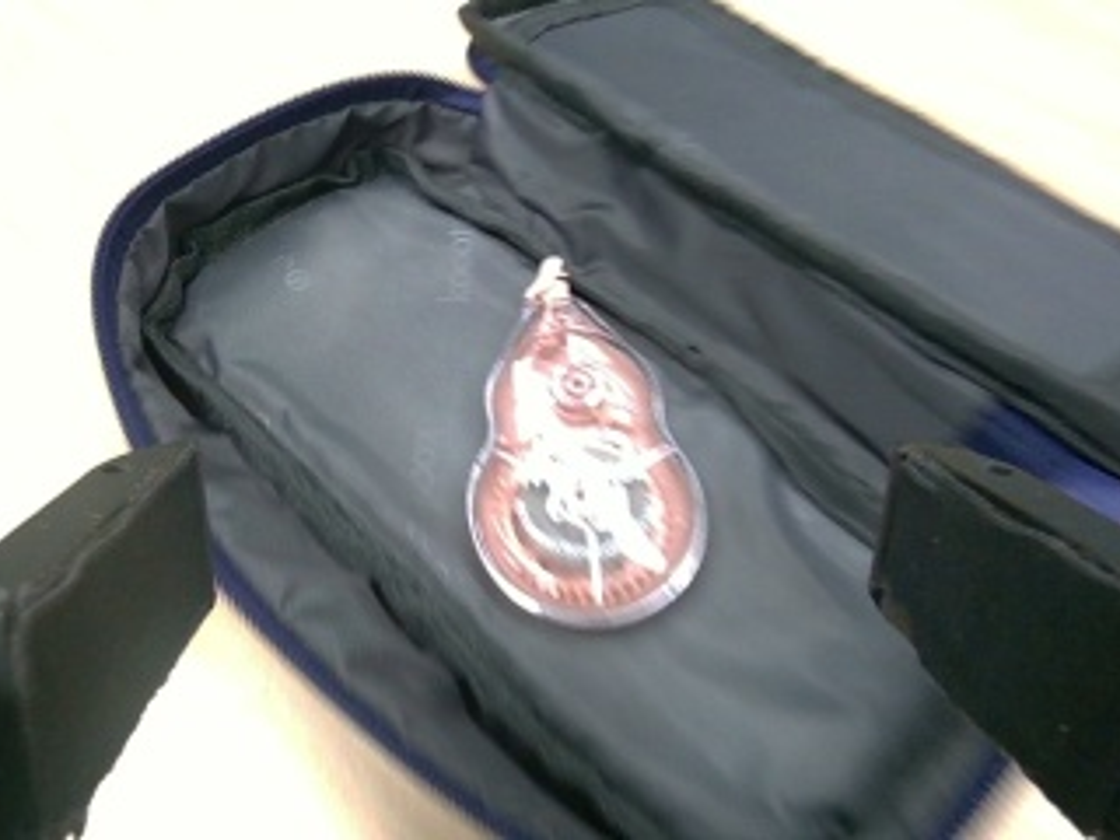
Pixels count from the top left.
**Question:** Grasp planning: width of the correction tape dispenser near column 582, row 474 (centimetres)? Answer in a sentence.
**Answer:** The estimated width of the correction tape dispenser near column 582, row 474 is 5.5 centimetres.

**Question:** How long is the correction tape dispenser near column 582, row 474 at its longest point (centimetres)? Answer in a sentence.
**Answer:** The maximum extent of the correction tape dispenser near column 582, row 474 is roughly 7.7 centimetres.

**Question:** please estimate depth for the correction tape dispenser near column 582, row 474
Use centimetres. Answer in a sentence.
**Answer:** The correction tape dispenser near column 582, row 474 appears at a camera distance of 18.5 centimetres.

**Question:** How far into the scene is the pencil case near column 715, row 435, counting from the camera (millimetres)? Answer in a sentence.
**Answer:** From the viewpoint of this photo, the pencil case near column 715, row 435 is 191 millimetres away.

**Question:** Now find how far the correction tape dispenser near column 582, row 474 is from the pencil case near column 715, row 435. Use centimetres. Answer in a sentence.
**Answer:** The real-world distance between the pencil case near column 715, row 435 and the correction tape dispenser near column 582, row 474 is approximately 3.6 centimetres.

